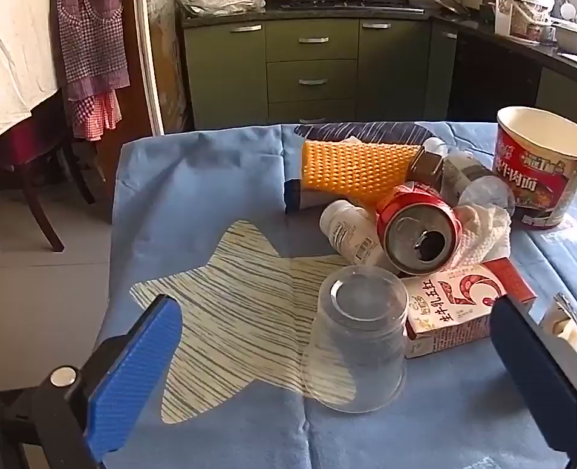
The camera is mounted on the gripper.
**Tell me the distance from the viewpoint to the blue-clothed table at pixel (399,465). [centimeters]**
Roughly 20.1 cm.

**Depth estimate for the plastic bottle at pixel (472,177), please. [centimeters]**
Roughly 35.5 cm.

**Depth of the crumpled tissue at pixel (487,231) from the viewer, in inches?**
Roughly 11.8 in.

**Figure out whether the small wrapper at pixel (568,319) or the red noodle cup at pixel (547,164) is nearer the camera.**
The small wrapper.

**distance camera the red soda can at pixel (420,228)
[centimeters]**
Roughly 26.0 cm.

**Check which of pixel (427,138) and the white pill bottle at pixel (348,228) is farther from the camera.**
Pixel (427,138).

